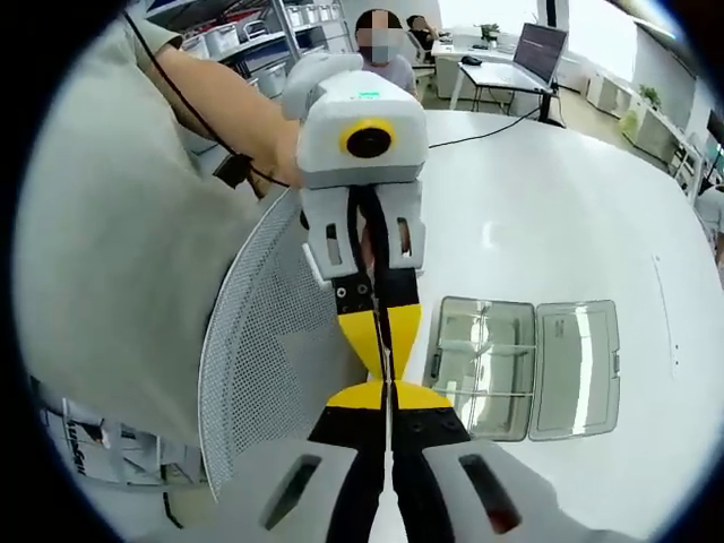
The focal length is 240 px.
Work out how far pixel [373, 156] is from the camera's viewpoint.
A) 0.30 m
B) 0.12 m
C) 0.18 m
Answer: B) 0.12 m
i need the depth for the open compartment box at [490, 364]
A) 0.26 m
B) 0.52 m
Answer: A) 0.26 m
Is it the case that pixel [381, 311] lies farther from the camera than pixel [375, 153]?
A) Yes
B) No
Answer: A) Yes
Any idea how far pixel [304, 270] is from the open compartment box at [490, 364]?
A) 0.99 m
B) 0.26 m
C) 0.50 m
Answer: B) 0.26 m
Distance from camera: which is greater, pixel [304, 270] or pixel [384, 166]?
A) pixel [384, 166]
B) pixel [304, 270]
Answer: B) pixel [304, 270]
